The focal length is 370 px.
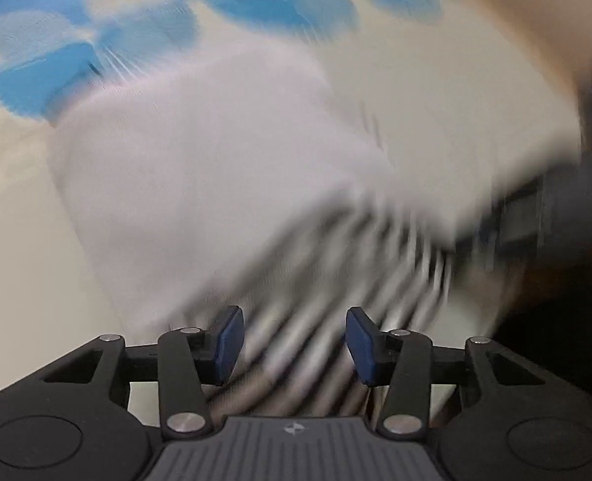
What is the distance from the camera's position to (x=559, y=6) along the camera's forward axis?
723mm

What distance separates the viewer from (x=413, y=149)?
365mm

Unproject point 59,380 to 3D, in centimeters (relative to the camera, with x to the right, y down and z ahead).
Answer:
(-5.8, 3.5, 7.2)

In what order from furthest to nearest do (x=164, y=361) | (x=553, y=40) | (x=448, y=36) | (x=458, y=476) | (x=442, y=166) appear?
(x=553, y=40) → (x=448, y=36) → (x=442, y=166) → (x=164, y=361) → (x=458, y=476)

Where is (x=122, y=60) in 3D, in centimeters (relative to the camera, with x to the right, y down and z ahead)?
(-18.0, -18.4, 31.6)

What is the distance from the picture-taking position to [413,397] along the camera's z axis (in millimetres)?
69

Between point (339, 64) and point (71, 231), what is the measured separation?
34.1cm

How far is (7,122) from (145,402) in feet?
0.906

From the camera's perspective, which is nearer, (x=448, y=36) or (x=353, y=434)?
(x=353, y=434)

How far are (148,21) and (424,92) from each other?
355mm

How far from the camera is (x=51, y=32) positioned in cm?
31.1

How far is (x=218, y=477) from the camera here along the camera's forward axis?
48 millimetres

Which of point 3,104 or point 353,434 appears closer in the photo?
point 353,434

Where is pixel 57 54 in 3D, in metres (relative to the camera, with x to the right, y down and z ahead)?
(-0.259, -0.198, 0.299)

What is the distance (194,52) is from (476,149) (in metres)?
0.347

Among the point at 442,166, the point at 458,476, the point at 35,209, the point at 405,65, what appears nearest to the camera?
the point at 458,476

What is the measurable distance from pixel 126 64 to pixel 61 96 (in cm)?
7.5

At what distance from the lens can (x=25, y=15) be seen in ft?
1.028

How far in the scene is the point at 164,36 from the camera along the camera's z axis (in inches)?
13.70

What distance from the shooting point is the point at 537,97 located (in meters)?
0.560

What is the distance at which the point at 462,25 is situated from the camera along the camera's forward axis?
60.2cm

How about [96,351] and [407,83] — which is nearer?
[96,351]

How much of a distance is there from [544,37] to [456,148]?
906 millimetres
